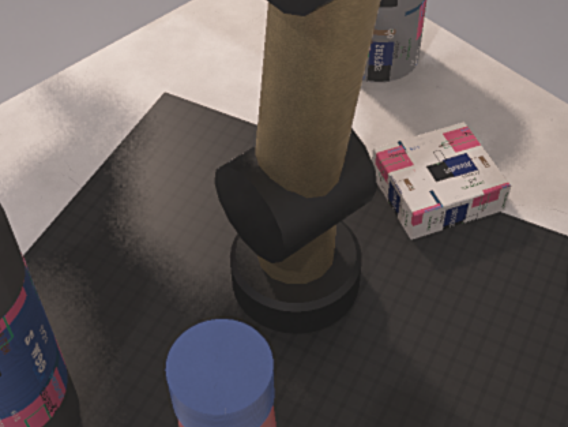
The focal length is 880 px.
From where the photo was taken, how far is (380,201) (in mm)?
676

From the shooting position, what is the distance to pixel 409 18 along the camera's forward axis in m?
0.710

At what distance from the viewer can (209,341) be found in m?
0.251

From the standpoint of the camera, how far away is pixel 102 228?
0.662 metres

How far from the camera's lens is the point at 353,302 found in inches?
24.02

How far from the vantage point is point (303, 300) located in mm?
577

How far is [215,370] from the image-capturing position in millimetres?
245

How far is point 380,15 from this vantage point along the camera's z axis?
70.1 centimetres

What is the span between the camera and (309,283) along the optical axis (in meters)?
0.586
